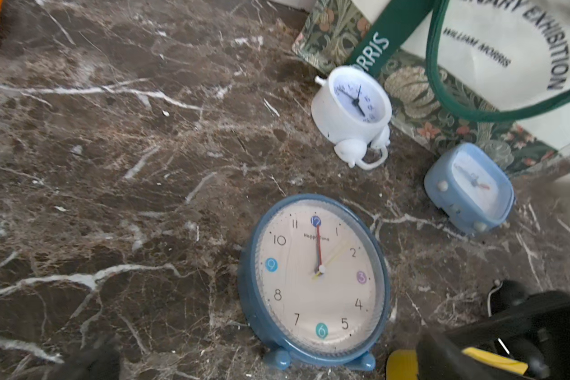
Identify which of the light blue clock at pixel (468,185) and the round blue clock at pixel (314,293) is farther from the gripper's fingertips.
Answer:
the light blue clock
To reach the light blue clock at pixel (468,185), does the canvas bag at pixel (561,12) need to go left or right, judging by the image?
Answer:
left
Toward the canvas bag at pixel (561,12) in the image: is the light blue clock at pixel (468,185) moved up or down?
Answer:
up
Does forward motion of 15 cm put the gripper's fingertips on the near side of the point level with the canvas bag at pixel (561,12)?
Answer:
yes
